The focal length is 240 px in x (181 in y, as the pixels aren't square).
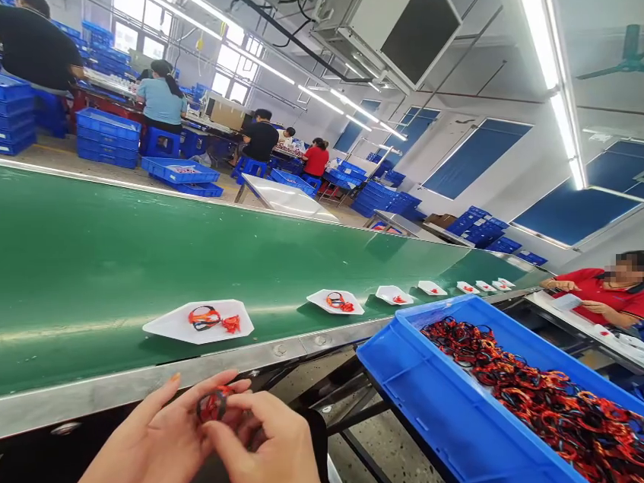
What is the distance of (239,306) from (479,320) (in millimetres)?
588

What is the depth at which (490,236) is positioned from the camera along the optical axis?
23.413 feet

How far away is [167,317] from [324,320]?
0.30m

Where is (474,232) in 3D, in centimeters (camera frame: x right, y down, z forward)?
(398.6, -28.0, 646.5)

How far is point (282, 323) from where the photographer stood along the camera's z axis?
41.5 cm

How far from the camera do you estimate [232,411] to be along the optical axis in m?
0.22

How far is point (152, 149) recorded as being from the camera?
2.72 m

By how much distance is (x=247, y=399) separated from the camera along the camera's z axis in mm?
215

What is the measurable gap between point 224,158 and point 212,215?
3691 millimetres

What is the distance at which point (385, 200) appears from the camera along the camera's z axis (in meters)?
4.64

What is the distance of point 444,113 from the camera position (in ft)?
24.41

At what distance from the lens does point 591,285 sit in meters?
1.65

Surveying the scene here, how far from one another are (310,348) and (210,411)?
0.17 m

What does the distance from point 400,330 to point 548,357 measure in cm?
42.4

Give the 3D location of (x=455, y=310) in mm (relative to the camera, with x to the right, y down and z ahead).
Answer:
(353, 241, 632)

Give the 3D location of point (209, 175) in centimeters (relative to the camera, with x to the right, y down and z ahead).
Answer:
(-128.0, -98.8, 270.5)

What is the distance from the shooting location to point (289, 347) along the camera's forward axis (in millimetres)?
357

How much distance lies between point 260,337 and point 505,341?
579mm
